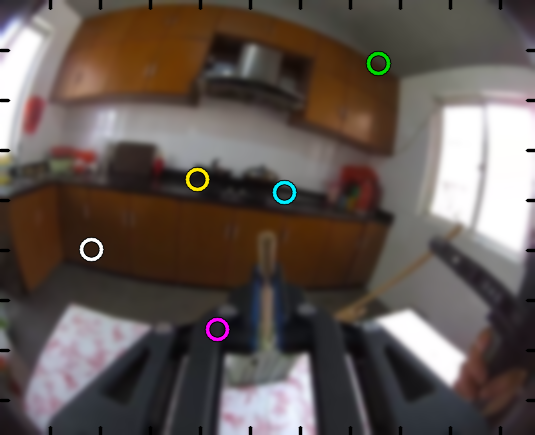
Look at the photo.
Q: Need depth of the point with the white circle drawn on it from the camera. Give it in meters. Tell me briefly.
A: 1.18 m from the camera.
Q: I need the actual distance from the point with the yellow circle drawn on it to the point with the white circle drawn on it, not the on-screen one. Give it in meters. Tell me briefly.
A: roughly 1.12 m
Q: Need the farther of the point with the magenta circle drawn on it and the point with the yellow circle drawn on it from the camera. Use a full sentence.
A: The point with the yellow circle drawn on it is farther.
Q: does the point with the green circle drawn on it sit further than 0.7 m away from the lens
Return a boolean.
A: True
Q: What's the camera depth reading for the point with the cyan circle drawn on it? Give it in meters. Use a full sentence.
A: The point with the cyan circle drawn on it sits about 2.03 m away.
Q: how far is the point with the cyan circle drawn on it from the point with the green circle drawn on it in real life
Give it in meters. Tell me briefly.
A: They're about 1.82 m apart.
